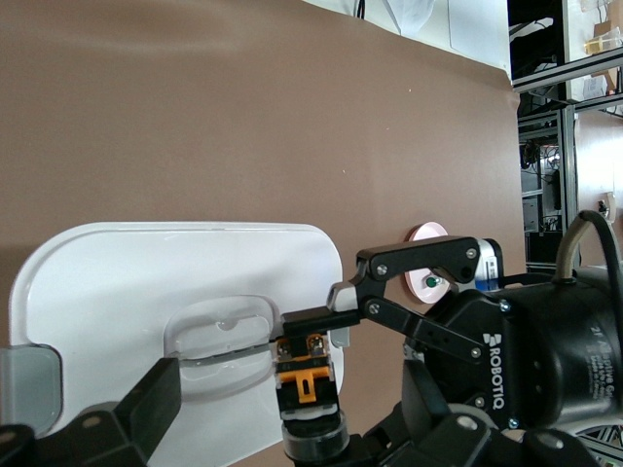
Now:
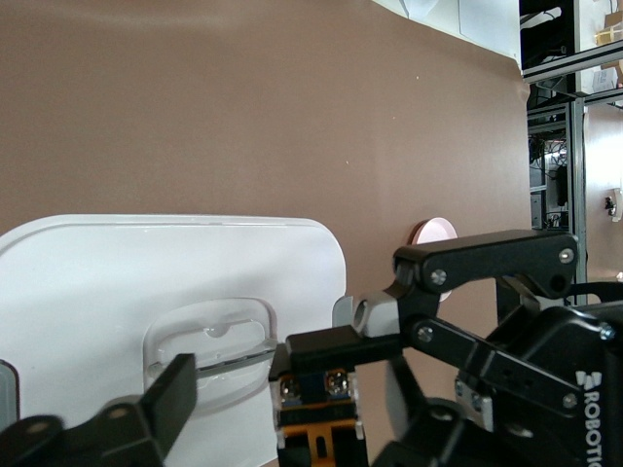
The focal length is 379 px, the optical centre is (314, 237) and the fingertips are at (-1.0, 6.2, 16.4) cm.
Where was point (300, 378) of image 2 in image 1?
[290, 339]
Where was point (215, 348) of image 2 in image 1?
[225, 340]
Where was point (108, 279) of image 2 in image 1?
[134, 279]
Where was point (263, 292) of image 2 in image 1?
[267, 290]
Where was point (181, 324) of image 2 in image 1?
[196, 318]
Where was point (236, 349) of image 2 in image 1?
[244, 341]
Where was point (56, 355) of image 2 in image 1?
[92, 343]
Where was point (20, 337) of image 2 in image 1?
[63, 328]
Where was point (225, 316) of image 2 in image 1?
[234, 312]
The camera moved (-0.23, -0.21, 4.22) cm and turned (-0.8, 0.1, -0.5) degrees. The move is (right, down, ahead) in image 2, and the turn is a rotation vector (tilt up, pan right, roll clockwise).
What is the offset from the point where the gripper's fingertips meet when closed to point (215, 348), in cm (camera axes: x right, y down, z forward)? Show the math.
Same point in image 1: (225, 340)
Lens distortion: small, but the shift is too small to rely on once the turn is undone
Depth by eye ~ 32.0 cm
Right of the camera = (x - centre x) * depth / focal length = (215 - 314) * 32.0 / 379 = -8.4 cm
Down from the camera = (y - centre y) * depth / focal length = (348 - 237) * 32.0 / 379 = 9.4 cm
From the fingertips = (right, down, depth) - fingertips = (-8.4, 9.4, 32.0) - (-1.0, 6.2, 16.4) = (-7.4, 3.2, 15.6) cm
Between the fingers? no
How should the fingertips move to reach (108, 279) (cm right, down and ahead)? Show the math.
Same point in image 1: (134, 279)
Lens distortion: small
With the camera's turn undone = (134, 279) rotated by (0.8, -0.1, 0.5) degrees = (133, 272)
Parallax in x = 133 - 108 = 25 px
Pixels from centre = 133 - 314 = -181 px
Depth = (focal length * move right - pixels from centre * move ahead) / parallax = (379 * (-0.23) - (-181) * 4.22) / 25 = (-87.17 - (-763.82)) / 25 = 676.65 / 25 = 27.1 cm
Right of the camera ~ -14.9 cm
Down from the camera ~ 3.0 cm
From the fingertips = (right, down, depth) - fingertips = (-14.9, 3.0, 27.1) - (-1.0, 6.2, 16.4) = (-13.9, -3.2, 10.7) cm
Between the fingers? no
